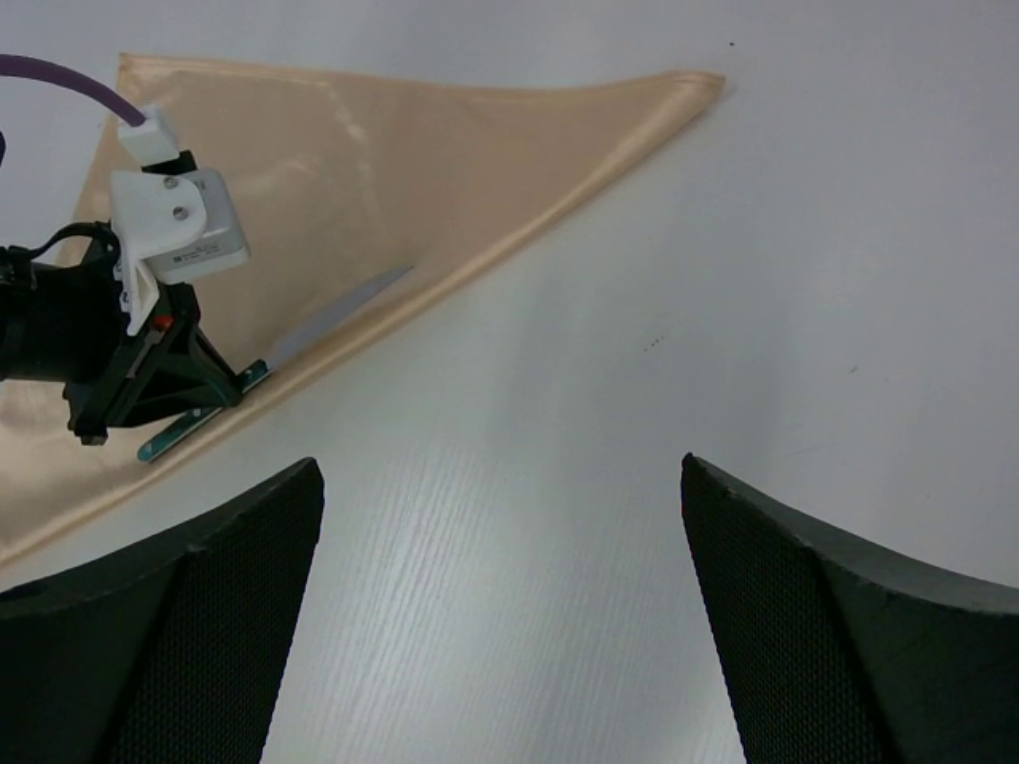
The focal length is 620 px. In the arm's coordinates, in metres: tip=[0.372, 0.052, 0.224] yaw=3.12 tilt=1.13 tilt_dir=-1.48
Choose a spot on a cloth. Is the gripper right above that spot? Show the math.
Cloth: at (359, 175)
Spot straight below the gripper: (591, 512)
Offset right in the image: about -0.153 m
Offset up in the image: about 0.237 m
Image right, in the arm's axes = (cos(yaw), sin(yaw)) = (cos(3.12), sin(3.12)) = (-1.000, 0.022)
Image up, in the arm's axes = (-sin(yaw), cos(yaw)) = (-0.022, -1.000)
Move = offset right * image right + offset up * image up = -0.153 * (-1.000, 0.022) + 0.237 * (-0.022, -1.000) = (0.148, -0.240) m
New position = tip + move = (0.372, 0.052) + (0.148, -0.240) = (0.520, -0.188) m
Distance to move = sqrt(0.148^2 + (-0.240)^2) = 0.282 m
Lined up (within 0.02 m)? 0.282 >= 0.02, so no
